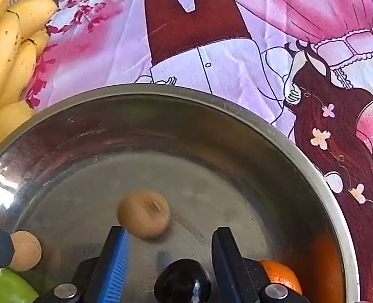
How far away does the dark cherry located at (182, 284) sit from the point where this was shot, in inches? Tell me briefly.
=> Along the camera's viewing axis, the dark cherry located at (182, 284) is 5.2 inches out.
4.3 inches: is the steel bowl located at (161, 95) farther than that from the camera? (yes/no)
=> yes
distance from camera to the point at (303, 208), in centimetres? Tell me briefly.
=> In this image, the depth of the point at (303, 208) is roughly 13.8 centimetres.
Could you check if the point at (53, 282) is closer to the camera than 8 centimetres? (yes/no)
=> no
